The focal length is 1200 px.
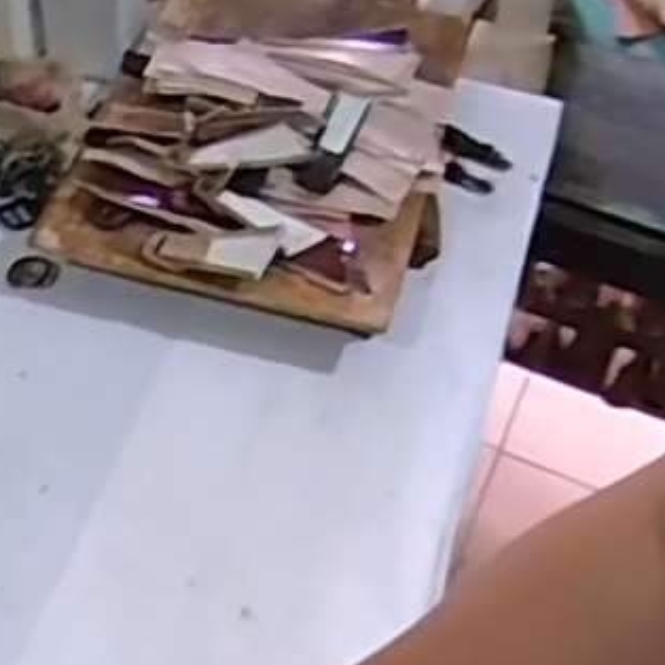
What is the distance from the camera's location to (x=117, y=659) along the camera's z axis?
69.8cm

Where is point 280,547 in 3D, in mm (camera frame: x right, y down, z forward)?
(-33, 133, 751)

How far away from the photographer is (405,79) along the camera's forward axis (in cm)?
96.1

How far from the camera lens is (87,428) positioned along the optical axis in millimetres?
785

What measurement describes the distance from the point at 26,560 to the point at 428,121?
452 millimetres

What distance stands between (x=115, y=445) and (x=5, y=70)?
38.6 cm

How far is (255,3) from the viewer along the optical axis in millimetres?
1023

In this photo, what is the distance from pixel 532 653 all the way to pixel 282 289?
1.189 feet

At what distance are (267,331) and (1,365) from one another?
0.187 m

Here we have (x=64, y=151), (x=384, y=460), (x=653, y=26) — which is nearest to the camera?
(x=384, y=460)

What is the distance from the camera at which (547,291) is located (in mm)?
1377

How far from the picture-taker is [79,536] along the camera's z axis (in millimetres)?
742

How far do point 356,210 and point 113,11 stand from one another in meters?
0.270

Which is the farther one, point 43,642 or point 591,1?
point 591,1

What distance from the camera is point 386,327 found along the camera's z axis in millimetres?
823

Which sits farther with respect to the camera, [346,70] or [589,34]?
[589,34]

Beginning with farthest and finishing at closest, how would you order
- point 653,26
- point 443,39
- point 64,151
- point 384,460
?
point 653,26 → point 443,39 → point 64,151 → point 384,460

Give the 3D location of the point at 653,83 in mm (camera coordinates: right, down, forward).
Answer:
(336, -263, 1293)

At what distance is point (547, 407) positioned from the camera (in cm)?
174.0

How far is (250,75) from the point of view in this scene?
2.965 feet

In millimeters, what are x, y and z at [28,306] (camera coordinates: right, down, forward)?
(-219, -19, 845)

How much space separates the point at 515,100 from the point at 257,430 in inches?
15.69
